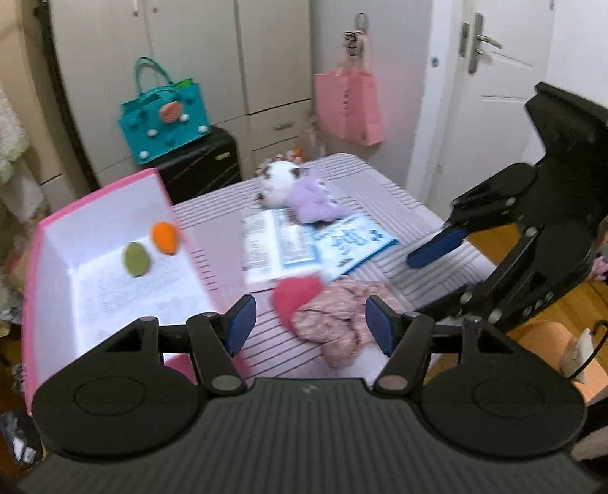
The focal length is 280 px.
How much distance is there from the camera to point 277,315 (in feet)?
1.048

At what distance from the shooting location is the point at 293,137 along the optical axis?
1.396 metres

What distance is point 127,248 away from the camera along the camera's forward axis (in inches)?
13.47

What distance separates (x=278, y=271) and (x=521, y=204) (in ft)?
0.865

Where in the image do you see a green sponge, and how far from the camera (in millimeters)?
(135, 259), 340 millimeters

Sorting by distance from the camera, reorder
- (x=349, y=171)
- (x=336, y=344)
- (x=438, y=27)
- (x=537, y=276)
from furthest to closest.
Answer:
(x=438, y=27), (x=349, y=171), (x=336, y=344), (x=537, y=276)

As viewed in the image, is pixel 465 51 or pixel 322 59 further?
pixel 322 59

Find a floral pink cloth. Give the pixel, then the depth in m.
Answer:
(334, 319), 0.268 m

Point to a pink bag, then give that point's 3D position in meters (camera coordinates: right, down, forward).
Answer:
(347, 108), at (0.155, -0.485, 1.014)

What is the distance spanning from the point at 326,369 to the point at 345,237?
185mm

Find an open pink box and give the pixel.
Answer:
(38,236)

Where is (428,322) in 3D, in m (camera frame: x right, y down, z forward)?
(0.046, 0.033, 0.097)

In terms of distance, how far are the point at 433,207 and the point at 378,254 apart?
34.79 inches

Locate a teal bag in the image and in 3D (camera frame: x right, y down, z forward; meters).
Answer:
(163, 114), at (-0.459, -0.385, 0.768)

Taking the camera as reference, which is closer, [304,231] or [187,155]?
[304,231]

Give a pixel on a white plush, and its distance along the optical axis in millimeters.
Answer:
(279, 179), 407 millimeters

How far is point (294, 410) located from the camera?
5.1cm

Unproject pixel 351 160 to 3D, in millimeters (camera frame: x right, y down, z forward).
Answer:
(93, -156, 577)

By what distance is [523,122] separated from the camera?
3.500 ft

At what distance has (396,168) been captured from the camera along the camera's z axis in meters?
1.018

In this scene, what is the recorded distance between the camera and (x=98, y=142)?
2.707 ft

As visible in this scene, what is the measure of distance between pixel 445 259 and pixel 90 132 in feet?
3.816

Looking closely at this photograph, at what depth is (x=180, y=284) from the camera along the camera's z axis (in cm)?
34.3
